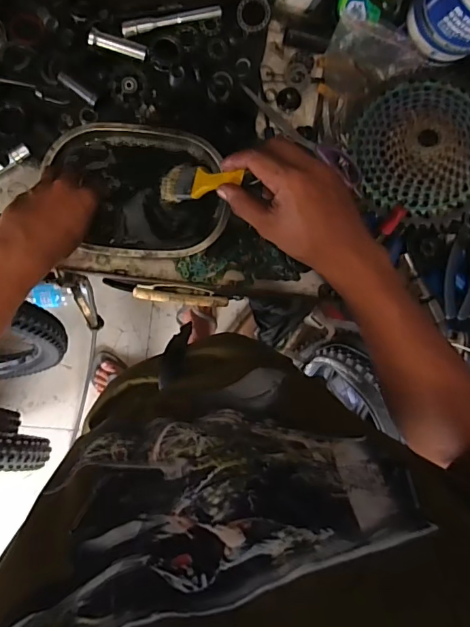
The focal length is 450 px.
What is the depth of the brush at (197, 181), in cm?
48.5
